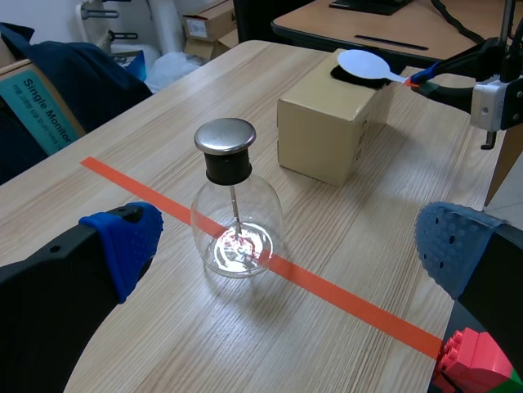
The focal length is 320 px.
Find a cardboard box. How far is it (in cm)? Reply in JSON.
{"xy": [331, 118], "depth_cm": 36.0}
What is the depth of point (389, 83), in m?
0.412
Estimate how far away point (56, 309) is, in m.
0.070
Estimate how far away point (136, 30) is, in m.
2.433
